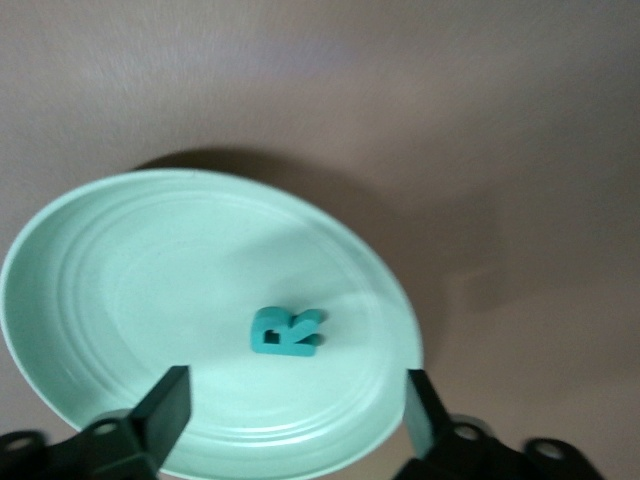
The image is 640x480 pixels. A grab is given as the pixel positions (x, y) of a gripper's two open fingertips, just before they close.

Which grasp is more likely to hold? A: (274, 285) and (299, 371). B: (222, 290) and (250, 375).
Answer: A

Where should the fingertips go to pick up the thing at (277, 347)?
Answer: [[286, 363], [289, 293]]

